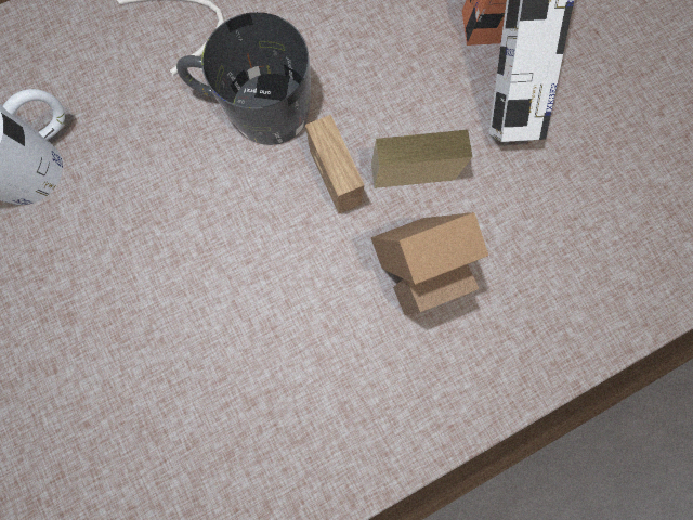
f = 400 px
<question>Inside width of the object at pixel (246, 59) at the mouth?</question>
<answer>9.3 cm</answer>
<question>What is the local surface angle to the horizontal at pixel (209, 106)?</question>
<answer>0°</answer>
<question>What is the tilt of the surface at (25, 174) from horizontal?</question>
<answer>86°</answer>
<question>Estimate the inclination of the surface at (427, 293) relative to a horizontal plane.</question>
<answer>0°</answer>
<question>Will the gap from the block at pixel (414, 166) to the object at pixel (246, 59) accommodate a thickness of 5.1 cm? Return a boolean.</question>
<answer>true</answer>
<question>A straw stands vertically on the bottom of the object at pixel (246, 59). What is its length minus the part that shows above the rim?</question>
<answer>7.9 cm</answer>
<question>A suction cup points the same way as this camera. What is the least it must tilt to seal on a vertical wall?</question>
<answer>80°</answer>
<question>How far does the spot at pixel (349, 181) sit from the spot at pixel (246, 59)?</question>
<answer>17.9 cm</answer>
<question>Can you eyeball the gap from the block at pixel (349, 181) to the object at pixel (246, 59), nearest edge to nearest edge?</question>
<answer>1.8 cm</answer>
